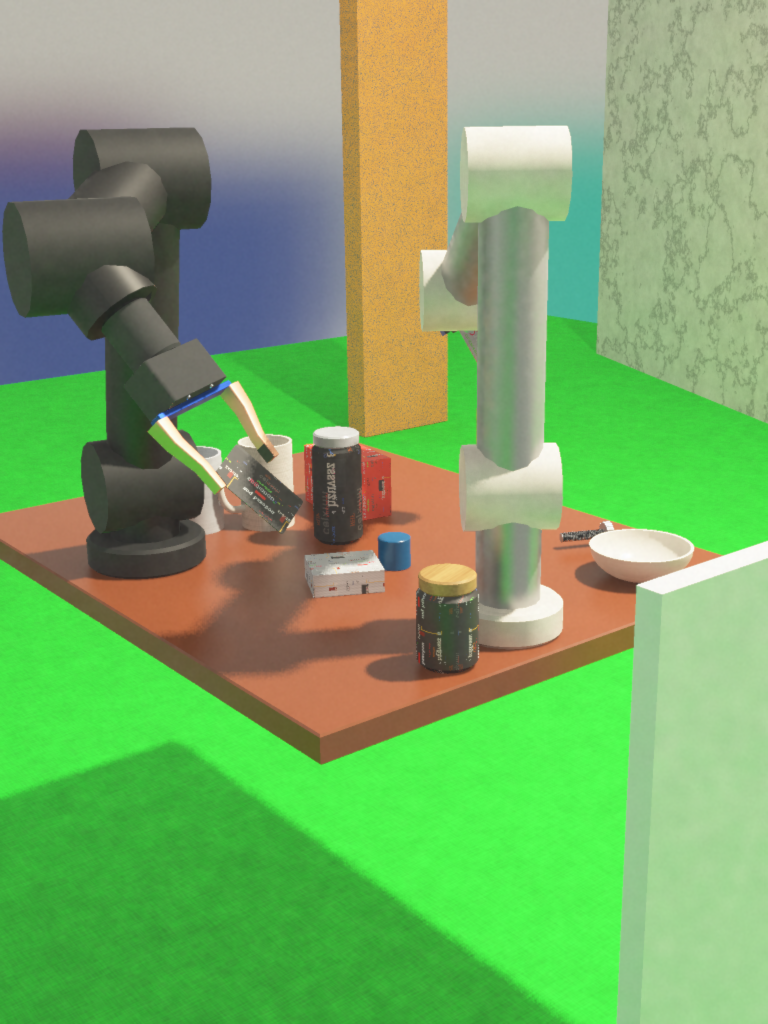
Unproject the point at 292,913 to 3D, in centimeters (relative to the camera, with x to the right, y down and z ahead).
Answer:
(-13.7, 60.0, 195.7)

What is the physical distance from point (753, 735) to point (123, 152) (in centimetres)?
85.7

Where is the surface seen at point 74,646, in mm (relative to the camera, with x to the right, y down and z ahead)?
(-695, 302, 2942)

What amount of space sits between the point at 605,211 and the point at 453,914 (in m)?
4.63

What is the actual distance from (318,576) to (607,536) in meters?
0.35

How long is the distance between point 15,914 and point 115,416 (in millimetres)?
897

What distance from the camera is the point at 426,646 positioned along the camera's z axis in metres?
1.25

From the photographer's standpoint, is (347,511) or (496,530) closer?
(496,530)

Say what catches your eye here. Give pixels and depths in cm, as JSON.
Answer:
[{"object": "bolt", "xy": [585, 533], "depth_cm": 160.1}, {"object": "jar", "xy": [337, 485], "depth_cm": 159.8}]

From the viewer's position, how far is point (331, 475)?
5.232ft

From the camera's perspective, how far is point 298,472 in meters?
1.95

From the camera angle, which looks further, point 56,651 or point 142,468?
point 56,651

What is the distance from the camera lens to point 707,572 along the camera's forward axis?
80.8 cm

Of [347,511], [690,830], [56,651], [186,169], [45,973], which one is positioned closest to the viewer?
[690,830]

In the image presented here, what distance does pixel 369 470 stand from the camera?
170.6cm

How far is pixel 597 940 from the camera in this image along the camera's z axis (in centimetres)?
188.4

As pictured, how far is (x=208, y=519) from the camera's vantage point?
1.67 metres

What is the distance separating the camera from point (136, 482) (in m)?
1.50
